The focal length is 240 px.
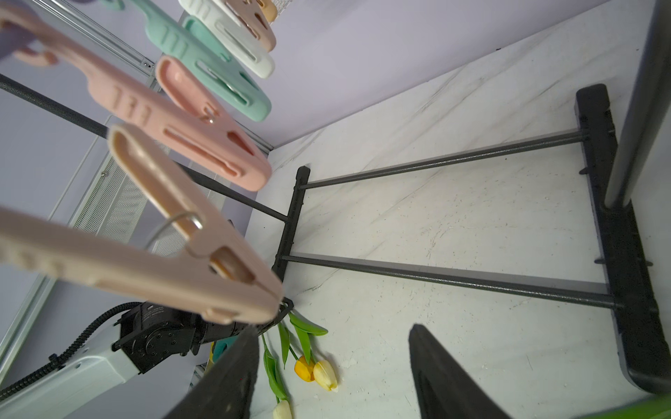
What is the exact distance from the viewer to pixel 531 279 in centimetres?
29.0

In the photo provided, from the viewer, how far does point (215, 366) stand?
7.3 cm

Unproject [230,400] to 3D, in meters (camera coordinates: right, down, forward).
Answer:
(-0.032, 0.057, 0.073)

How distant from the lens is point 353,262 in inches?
18.66

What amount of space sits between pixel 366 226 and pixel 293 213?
0.234 m

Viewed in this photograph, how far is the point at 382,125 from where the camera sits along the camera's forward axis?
559 millimetres

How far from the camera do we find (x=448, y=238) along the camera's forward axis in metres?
0.371

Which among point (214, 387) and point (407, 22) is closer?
point (214, 387)

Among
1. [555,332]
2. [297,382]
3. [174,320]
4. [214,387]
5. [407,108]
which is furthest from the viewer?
[407,108]

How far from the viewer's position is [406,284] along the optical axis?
38.9 cm

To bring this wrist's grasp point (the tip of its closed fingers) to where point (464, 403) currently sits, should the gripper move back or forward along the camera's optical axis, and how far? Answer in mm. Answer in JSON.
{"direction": "back", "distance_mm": 36}

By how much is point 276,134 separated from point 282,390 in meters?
0.718

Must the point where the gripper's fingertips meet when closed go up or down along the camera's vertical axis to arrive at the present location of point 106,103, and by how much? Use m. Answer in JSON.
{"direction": "up", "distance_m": 0.092}

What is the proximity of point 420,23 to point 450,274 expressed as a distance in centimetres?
42.6

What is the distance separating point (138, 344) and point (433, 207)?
47.0 centimetres

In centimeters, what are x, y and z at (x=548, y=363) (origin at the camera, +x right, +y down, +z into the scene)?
(23.8, 16.3, 25.7)

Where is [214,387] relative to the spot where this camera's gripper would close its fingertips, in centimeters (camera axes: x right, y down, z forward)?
(-3.3, -0.3, -3.0)

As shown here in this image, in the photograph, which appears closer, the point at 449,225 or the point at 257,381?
the point at 449,225

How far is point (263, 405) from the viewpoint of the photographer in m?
0.495

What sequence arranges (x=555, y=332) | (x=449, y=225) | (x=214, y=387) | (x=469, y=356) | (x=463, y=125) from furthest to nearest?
1. (x=463, y=125)
2. (x=449, y=225)
3. (x=469, y=356)
4. (x=555, y=332)
5. (x=214, y=387)

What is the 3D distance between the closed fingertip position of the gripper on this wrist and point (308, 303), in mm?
446

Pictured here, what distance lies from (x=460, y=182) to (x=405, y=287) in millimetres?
186

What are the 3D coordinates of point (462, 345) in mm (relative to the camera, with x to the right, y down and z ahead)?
(174, 174, 311)

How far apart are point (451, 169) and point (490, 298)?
0.199 meters

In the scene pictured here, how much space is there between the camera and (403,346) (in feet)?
1.175

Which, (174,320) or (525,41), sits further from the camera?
(525,41)

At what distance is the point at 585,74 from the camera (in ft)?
1.074
